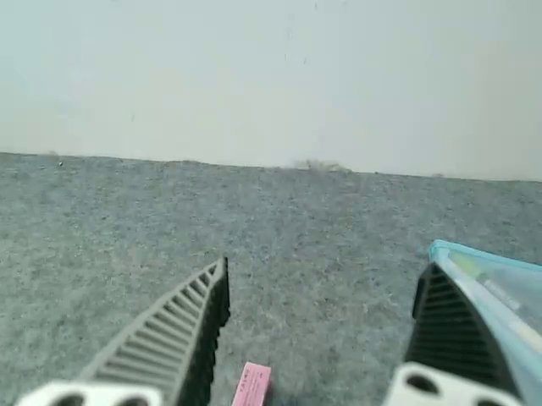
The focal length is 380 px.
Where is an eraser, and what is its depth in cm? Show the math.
Pixel: (252, 385)
Endpoints: (238, 382), (267, 391)
Apparent size = √((267 − 238)² + (391 − 382)²) = 30 px
Real size ≈ 1.5 cm
Depth = focal length × real size / apparent size = 380 × 1.5 / 30 = 19.0 cm
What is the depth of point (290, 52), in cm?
42.0
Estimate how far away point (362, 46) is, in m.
0.411
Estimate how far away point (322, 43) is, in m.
0.413
